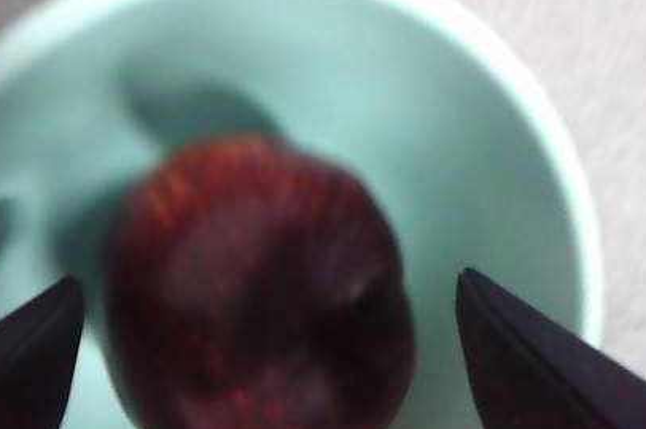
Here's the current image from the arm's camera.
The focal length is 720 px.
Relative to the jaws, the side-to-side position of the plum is 0.003 meters to the left.
